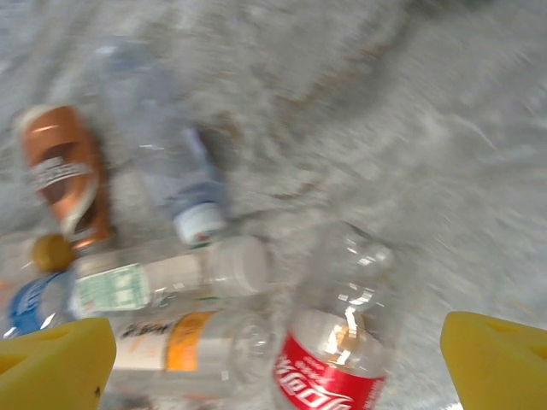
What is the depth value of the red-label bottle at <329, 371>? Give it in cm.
Around 16.6cm.
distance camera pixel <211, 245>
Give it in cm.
Around 24.3cm.
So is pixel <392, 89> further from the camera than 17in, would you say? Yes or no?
No.
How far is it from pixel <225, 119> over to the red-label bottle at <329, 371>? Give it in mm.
Around 199mm.
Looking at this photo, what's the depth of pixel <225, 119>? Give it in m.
Around 0.272m.
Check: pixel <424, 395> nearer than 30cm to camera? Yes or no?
Yes.
